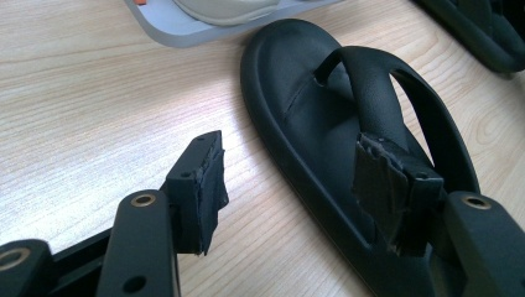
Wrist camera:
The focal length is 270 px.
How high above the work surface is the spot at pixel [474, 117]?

0.0 cm

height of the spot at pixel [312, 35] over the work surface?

1.8 cm

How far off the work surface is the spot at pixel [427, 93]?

5.5 cm

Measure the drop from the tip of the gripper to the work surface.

6.6 cm

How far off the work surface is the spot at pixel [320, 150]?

1.8 cm

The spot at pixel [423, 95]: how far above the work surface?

5.1 cm

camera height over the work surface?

15.9 cm

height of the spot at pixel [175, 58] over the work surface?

0.0 cm

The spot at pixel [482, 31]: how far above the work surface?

2.1 cm

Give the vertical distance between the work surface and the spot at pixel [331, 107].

1.6 cm

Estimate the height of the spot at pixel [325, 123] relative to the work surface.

1.5 cm

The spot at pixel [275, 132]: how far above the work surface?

1.6 cm

